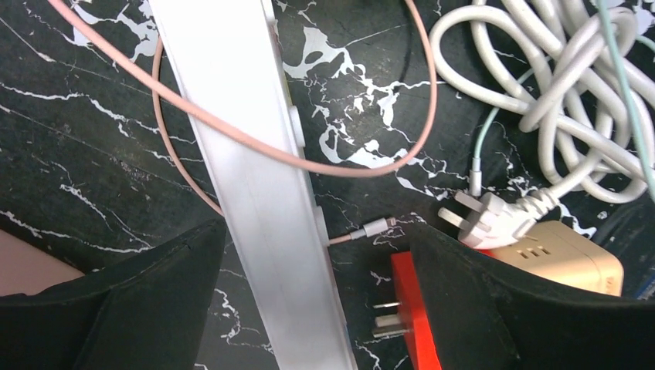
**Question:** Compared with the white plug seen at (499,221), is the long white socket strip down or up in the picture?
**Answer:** up

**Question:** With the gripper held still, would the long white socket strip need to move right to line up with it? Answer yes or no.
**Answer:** yes

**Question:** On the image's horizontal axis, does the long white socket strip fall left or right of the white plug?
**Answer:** left

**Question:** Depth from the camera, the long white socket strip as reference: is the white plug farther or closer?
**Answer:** farther

